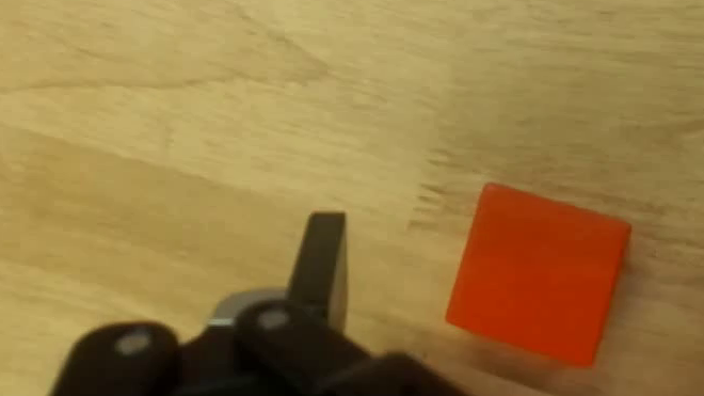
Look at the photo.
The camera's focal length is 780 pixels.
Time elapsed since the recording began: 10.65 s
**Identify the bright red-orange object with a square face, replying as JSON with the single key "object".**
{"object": "block"}

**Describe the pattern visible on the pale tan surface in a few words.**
wood grain

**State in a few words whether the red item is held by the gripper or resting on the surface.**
resting on the surface

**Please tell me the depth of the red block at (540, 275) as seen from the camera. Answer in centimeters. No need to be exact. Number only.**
17

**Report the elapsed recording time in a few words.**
10.65 s

